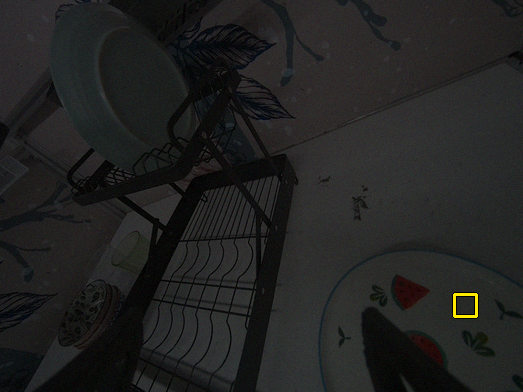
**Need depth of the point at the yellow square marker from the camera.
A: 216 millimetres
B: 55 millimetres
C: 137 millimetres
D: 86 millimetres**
A

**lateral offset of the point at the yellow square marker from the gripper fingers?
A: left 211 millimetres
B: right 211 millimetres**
B

